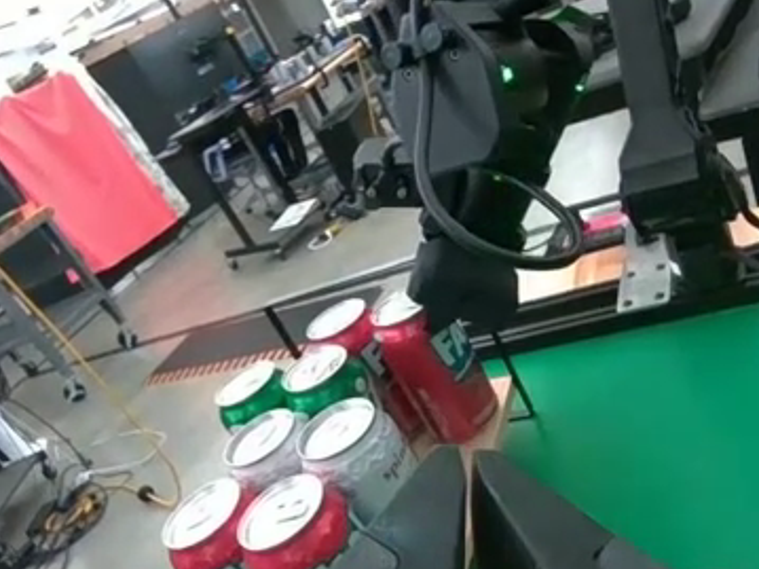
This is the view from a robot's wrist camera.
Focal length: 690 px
The physical width of the red can near <432, 360> comes out to 60 mm.
The real-world length of the red can near <432, 360> comes to approximately 126 mm.
In this image, the depth of the green can near <324, 379> is roughly 481 mm.
Measured point to point, the green can near <324, 379> and the red can near <432, 360> are 85 mm apart.
